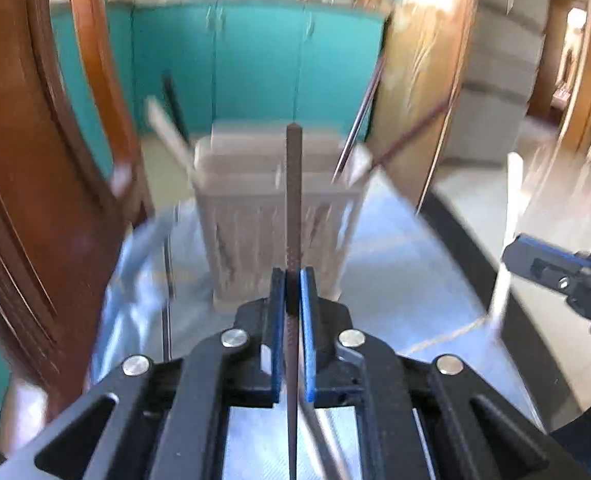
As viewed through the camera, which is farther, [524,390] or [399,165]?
[399,165]

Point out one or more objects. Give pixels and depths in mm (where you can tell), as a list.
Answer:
- white slotted utensil basket [248,228]: 259 mm
- dark brown chopstick [293,198]
- blue cloth [407,259]: 398 mm

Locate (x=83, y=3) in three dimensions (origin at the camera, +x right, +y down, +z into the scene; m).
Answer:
(-0.223, -0.236, 0.200)

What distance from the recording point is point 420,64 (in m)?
1.088

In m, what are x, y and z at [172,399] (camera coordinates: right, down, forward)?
(-0.029, 0.039, 0.065)

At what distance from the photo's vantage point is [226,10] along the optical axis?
1.145 metres

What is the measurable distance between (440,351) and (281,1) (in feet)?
4.925

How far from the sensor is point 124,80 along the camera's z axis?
1.157 m

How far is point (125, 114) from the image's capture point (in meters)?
0.319

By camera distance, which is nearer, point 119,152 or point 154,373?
point 154,373

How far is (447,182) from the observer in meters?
1.542

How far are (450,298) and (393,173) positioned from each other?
1.192 metres

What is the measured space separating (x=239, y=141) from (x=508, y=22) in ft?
5.996

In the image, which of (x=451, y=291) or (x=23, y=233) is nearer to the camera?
(x=23, y=233)

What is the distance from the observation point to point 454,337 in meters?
0.304

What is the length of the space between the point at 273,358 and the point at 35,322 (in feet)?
0.583

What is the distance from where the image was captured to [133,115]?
137.1 centimetres

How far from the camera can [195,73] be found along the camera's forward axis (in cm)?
133.0
